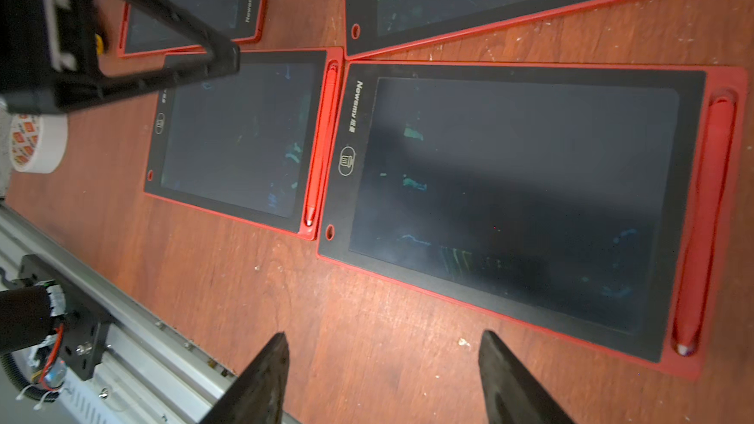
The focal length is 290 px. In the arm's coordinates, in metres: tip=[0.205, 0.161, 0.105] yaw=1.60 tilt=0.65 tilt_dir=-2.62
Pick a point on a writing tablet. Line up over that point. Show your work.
Writing tablet: pixel (512, 180)
Where the gripper would land: (441, 287)
Offset right in the picture ≈ 0.044 m
Offset up in the picture ≈ 0.063 m
Picture right, in the arm's axes = (cos(yaw), sin(yaw)) = (cos(1.60), sin(1.60)) = (-0.029, 1.000)
Picture up, in the arm's axes = (-sin(yaw), cos(yaw)) = (-1.000, -0.029)
Move = offset right × picture right + offset up × picture up = 0.044 × (-0.029, 1.000) + 0.063 × (-1.000, -0.029) = (-0.064, 0.042) m
Target = tip + move = (0.205, 0.161) + (-0.064, 0.042) = (0.141, 0.203) m
Length of the move = √((-0.064)² + 0.042²) = 0.077 m
Already lined up (within 0.02 m)? 0.077 ≥ 0.02, so no
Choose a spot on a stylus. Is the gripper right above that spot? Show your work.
Stylus: pixel (722, 108)
Where the gripper would land: (441, 287)
Offset right in the picture ≈ 0.141 m
Offset up in the picture ≈ 0.093 m
Picture right, in the arm's axes = (cos(yaw), sin(yaw)) = (cos(1.60), sin(1.60)) = (-0.029, 1.000)
Picture up, in the arm's axes = (-sin(yaw), cos(yaw)) = (-1.000, -0.029)
Move = offset right × picture right + offset up × picture up = 0.141 × (-0.029, 1.000) + 0.093 × (-1.000, -0.029) = (-0.097, 0.138) m
Target = tip + move = (0.205, 0.161) + (-0.097, 0.138) = (0.108, 0.299) m
Length of the move = √((-0.097)² + 0.138²) = 0.169 m
Lined up (within 0.02 m)? 0.169 ≥ 0.02, so no
